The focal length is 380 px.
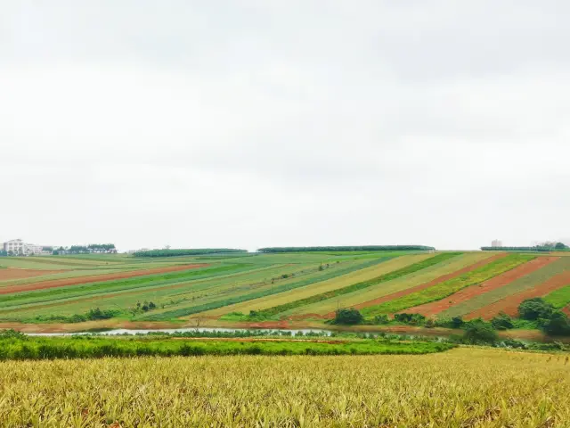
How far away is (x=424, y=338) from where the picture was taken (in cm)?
5475

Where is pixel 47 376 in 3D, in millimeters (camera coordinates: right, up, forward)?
(-6237, -4271, 9914)

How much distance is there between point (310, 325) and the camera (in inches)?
2554

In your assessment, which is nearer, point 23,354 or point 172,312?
point 23,354

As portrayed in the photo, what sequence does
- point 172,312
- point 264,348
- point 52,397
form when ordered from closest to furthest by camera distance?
1. point 52,397
2. point 264,348
3. point 172,312

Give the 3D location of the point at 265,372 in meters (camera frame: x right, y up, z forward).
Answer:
(-0.61, -5.01, 11.95)

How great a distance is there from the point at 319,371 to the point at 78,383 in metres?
7.63

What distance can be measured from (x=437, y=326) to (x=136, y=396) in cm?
6242

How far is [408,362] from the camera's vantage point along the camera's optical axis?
2169 centimetres

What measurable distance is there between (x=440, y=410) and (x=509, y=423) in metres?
1.08

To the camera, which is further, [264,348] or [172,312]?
[172,312]

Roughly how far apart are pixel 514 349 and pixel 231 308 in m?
47.3

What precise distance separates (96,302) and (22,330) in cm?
1781

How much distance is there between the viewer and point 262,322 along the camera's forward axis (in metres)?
65.7

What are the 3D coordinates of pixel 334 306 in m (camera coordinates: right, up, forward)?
(9.53, -17.78, 72.75)

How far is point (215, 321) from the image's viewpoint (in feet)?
219

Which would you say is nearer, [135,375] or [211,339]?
[135,375]

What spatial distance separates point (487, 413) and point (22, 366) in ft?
42.5

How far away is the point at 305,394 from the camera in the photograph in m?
8.05

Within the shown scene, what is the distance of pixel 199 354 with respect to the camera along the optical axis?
25594 millimetres

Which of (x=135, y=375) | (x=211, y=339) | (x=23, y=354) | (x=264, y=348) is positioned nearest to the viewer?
(x=135, y=375)

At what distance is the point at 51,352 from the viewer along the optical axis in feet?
72.3

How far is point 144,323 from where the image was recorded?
65.2 m
